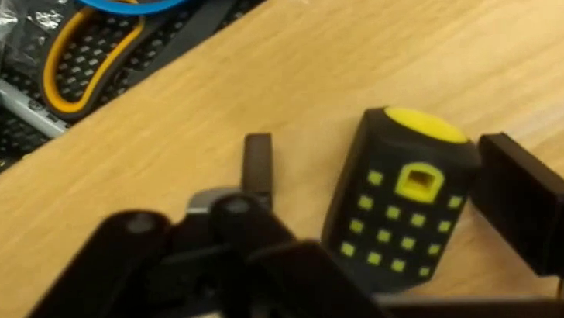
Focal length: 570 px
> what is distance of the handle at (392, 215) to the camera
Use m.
0.148 m
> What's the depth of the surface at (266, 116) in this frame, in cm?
17.6 cm
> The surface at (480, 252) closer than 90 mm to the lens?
no
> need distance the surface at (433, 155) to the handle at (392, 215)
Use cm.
1.9 cm
